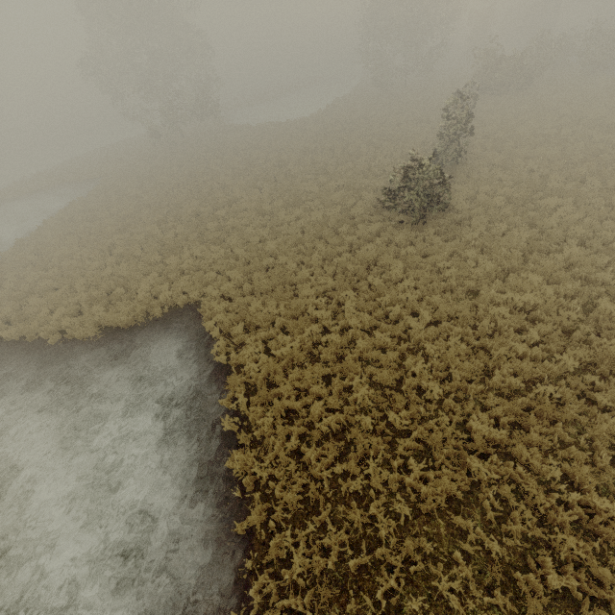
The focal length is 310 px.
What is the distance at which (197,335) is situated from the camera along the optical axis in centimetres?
1195

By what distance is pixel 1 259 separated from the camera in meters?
20.4

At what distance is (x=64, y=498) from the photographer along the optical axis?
828 centimetres

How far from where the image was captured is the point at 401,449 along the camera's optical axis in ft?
23.6

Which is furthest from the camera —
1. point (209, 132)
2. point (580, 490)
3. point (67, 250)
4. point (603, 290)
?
point (209, 132)

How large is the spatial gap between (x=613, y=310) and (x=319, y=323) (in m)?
8.45

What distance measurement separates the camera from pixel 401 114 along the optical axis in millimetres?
31016

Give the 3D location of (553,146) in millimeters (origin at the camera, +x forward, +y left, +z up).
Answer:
(18406, -14754, 9635)

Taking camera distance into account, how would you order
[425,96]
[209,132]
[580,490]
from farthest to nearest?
1. [209,132]
2. [425,96]
3. [580,490]

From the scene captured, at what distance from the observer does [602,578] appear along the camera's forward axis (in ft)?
16.9

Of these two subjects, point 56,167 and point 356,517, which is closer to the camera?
point 356,517

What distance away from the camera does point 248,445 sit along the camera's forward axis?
7.71 m

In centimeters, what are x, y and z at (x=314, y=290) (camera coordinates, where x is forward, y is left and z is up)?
(1199, -28, 66)

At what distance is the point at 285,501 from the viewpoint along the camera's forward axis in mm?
6859

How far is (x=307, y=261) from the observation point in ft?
46.0

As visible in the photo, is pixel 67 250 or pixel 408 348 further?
pixel 67 250

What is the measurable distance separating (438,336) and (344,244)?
6.69m

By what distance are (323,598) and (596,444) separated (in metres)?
6.49

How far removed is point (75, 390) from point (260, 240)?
10.5 meters
